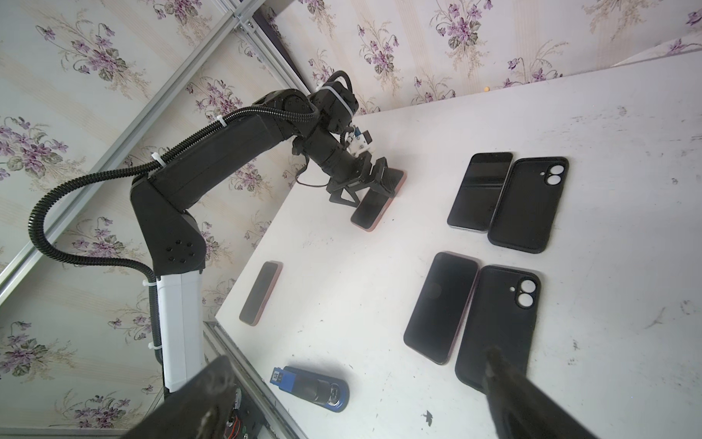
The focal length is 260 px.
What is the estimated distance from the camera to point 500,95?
20.75 inches

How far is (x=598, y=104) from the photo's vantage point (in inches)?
15.73

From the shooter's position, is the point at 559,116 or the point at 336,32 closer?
the point at 559,116

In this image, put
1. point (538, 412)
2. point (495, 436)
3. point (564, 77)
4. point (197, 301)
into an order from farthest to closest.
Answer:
point (564, 77) → point (197, 301) → point (495, 436) → point (538, 412)

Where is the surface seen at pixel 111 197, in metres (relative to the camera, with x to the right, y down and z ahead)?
(-0.558, -0.048, 0.613)

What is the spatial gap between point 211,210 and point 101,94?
328 mm

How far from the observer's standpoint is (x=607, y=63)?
0.442m

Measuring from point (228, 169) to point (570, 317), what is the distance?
0.473m

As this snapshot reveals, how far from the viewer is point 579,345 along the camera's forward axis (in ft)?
0.910

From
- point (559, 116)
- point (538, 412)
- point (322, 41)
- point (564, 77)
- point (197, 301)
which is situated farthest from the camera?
point (322, 41)

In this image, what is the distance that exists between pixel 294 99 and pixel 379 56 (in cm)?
40.2

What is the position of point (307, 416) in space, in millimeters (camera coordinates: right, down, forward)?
(-72, 302, 423)

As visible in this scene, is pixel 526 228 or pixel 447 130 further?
pixel 447 130

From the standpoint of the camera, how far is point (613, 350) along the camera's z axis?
0.261 metres

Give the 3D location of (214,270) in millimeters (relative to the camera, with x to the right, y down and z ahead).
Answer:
(-409, 144, 782)

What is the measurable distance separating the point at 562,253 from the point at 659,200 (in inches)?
4.52

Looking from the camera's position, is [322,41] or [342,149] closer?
[342,149]

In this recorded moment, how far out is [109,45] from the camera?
1.912 ft

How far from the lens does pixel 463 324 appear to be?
1.168 ft

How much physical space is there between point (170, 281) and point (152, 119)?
1.461 ft

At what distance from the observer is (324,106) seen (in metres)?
0.448

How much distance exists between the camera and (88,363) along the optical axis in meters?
0.612

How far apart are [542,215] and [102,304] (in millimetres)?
917
